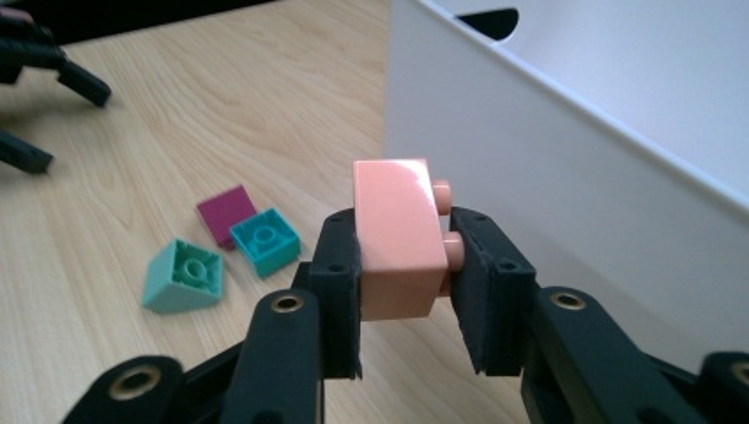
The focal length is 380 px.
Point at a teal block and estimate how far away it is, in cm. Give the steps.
Pixel: (182, 287)
Edge pixels: (181, 241), (181, 311)
Apparent size = 311 - 241 = 70 px
Actual size ≈ 4.1 cm
Distance from the camera = focal length * actual size / apparent size = 380 * 4.1 / 70 = 22.3 cm
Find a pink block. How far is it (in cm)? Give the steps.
Pixel: (225, 209)
Edge pixels: (209, 229), (254, 207)
Apparent size = sqrt((254 - 209)^2 + (229 - 207)^2) = 50 px
Actual size ≈ 3.0 cm
Distance from the camera = focal length * actual size / apparent size = 380 * 3.0 / 50 = 22.8 cm
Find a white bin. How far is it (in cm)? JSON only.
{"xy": [576, 121], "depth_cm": 12.2}
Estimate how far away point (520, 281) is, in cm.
7.4
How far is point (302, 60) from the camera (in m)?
0.44
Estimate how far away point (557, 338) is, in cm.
6.1
